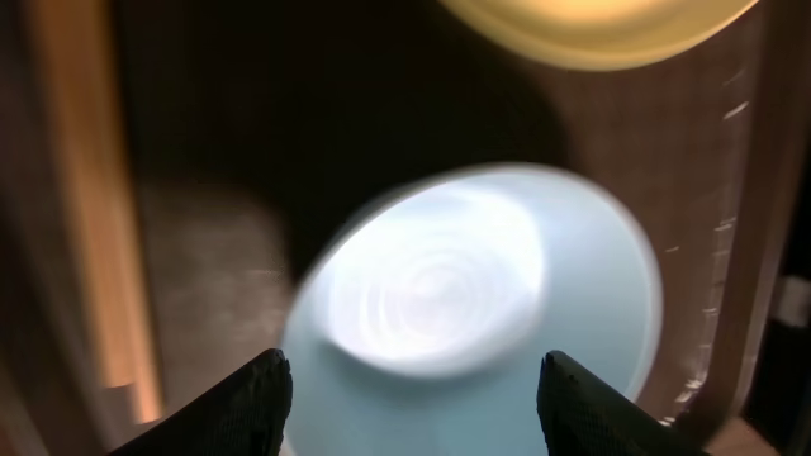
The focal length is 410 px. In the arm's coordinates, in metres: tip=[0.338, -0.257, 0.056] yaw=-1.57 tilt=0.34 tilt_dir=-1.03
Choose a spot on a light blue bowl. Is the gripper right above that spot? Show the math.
Light blue bowl: at (375, 409)
Where the gripper would land: (358, 276)
Gap right in the picture ≈ 0.004 m
Gap up in the picture ≈ -0.055 m
Picture right, in the arm's axes = (cos(yaw), sin(yaw)) = (cos(-1.57), sin(-1.57)) = (0.001, -1.000)
Picture up, in the arm's axes = (-sin(yaw), cos(yaw)) = (1.000, 0.001)
Move = gap right · picture right + gap up · picture up = 0.004 · (0.001, -1.000) + (-0.055) · (1.000, 0.001) = (-0.055, -0.004) m
Goal = tip + move = (0.338, -0.257) + (-0.055, -0.004) = (0.283, -0.261) m
Distance to move = √((-0.055)² + (-0.004)²) = 0.055 m
Lined up (within 0.02 m)? 0.055 ≥ 0.02, so no
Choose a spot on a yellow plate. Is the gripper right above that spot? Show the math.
Yellow plate: at (581, 44)
Where the gripper would land: (358, 276)
Gap right in the picture ≈ 0.077 m
Gap up in the picture ≈ 0.081 m
Picture right, in the arm's axes = (cos(yaw), sin(yaw)) = (cos(-1.57), sin(-1.57)) = (0.001, -1.000)
Picture up, in the arm's axes = (-sin(yaw), cos(yaw)) = (1.000, 0.001)
Move = gap right · picture right + gap up · picture up = 0.077 · (0.001, -1.000) + 0.081 · (1.000, 0.001) = (0.081, -0.077) m
Goal = tip + move = (0.338, -0.257) + (0.081, -0.077) = (0.419, -0.334) m
Distance to move = √(0.081² + (-0.077)²) = 0.112 m
Lined up (within 0.02 m)? 0.112 ≥ 0.02, so no
